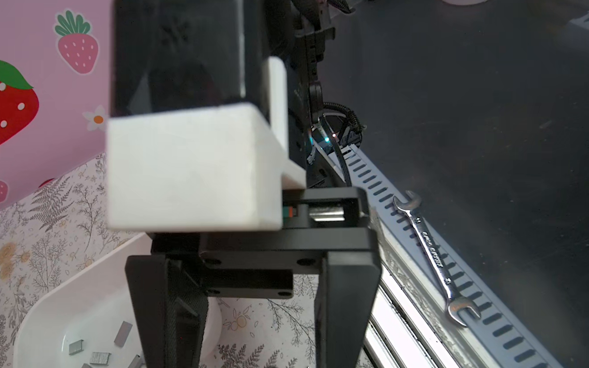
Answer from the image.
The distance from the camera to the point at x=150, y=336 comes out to 109 millimeters.
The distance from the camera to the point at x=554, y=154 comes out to 416 millimeters.
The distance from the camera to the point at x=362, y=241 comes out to 119 millimeters.
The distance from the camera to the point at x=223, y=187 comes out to 51 millimeters.
